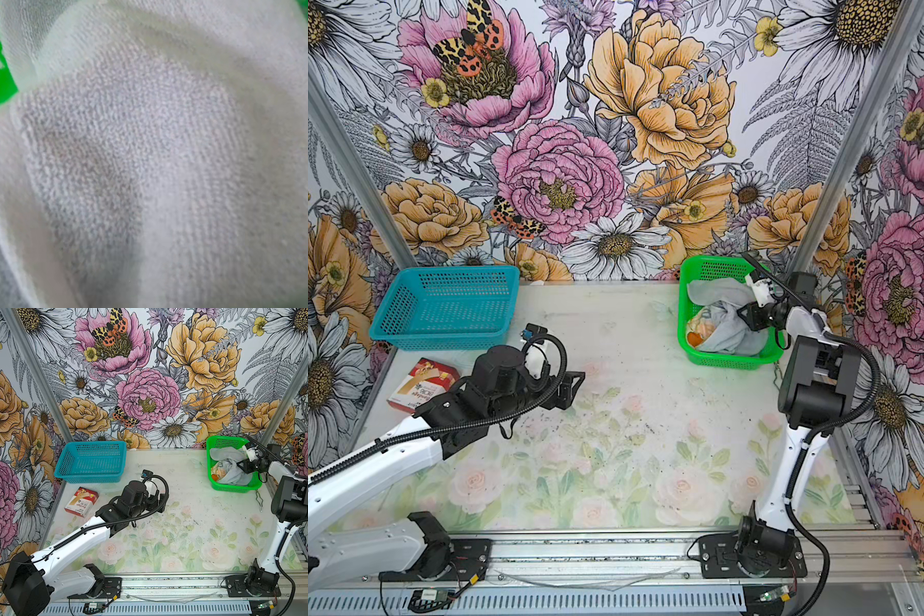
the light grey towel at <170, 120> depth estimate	10.6 cm
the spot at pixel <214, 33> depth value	14.9 cm
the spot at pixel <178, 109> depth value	10.7 cm
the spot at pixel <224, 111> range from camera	10.6 cm
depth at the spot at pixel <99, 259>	9.1 cm
